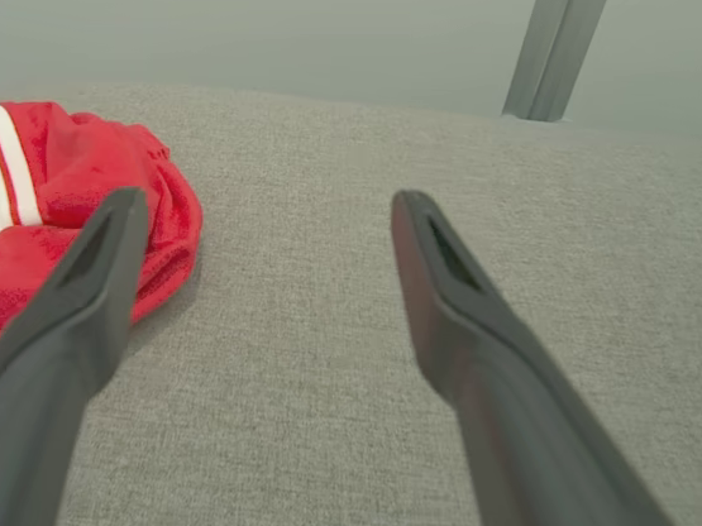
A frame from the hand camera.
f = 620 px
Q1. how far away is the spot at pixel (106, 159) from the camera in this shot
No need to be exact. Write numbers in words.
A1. nine inches

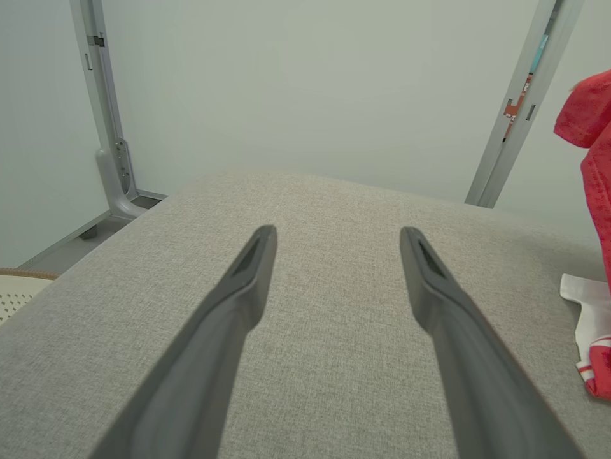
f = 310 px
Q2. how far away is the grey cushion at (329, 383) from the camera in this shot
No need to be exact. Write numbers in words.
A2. eight inches

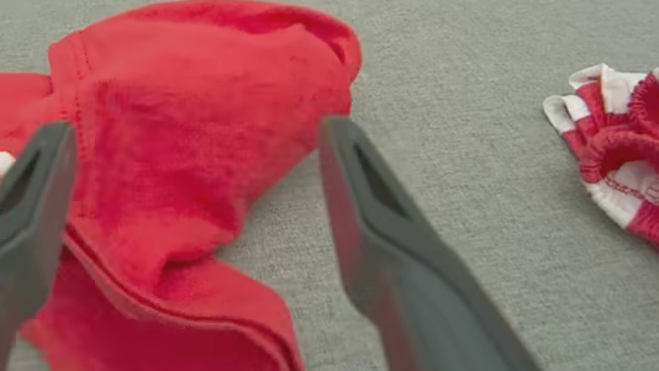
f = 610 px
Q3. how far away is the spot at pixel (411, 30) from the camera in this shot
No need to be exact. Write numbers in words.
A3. fourteen inches

